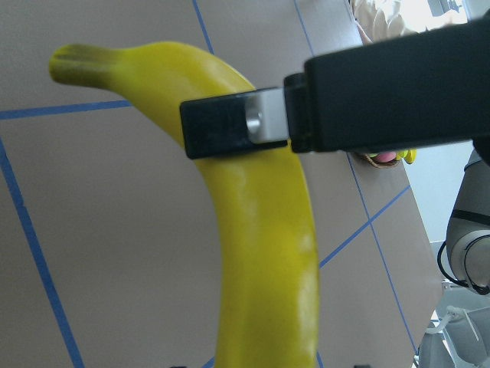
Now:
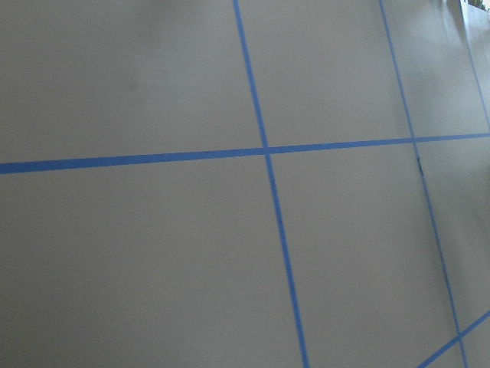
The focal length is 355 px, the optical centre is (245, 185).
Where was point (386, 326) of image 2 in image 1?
[184, 306]
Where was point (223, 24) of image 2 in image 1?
out of view
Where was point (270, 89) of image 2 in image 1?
out of view
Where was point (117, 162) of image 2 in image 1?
out of view
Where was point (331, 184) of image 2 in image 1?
[91, 153]
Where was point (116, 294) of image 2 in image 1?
out of view
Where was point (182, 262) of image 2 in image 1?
out of view
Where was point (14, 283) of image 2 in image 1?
out of view
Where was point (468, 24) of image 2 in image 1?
out of view
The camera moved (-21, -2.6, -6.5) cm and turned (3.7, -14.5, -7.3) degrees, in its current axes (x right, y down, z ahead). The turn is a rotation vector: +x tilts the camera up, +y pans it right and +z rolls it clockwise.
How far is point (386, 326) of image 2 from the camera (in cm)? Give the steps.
Match in image 1: (184, 306)
Lens distortion: small
With the camera's turn undone = (184, 306) rotated by (-3.7, 14.5, 7.3) degrees = (257, 327)
Parallax in x = 257 − 386 = -129 px
Pixels from centre = 257 − 245 = 12 px
Depth = (focal length × move right − pixels from centre × move ahead) ÷ parallax = (355 × (-21) − 12 × (-6.5)) ÷ (-129) = (-7455 − (-78)) ÷ (-129) = -7377 ÷ (-129) = 57.2 cm
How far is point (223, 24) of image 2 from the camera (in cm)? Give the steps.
Match in image 1: out of view, so can't triangulate
Depth ≈ 50.3 cm
